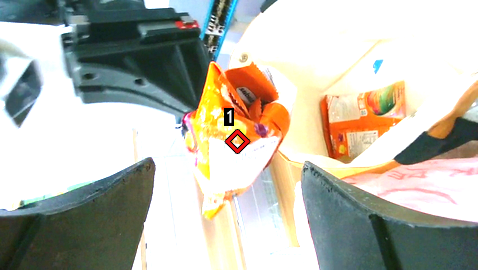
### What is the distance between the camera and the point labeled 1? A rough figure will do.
Somewhere near 15cm.

